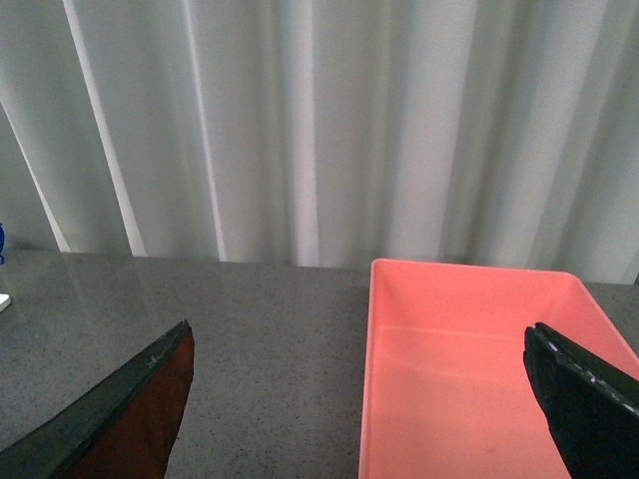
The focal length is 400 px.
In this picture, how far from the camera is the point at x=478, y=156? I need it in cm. The camera is 58.0 centimetres from the point at x=478, y=156.
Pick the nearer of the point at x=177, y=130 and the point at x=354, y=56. the point at x=354, y=56
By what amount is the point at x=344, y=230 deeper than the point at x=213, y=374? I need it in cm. Looks like 17.6 centimetres.
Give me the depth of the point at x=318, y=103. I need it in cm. The point at x=318, y=103 sits about 53.5 centimetres away.
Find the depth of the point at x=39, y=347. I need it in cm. 51.4 centimetres, roughly.
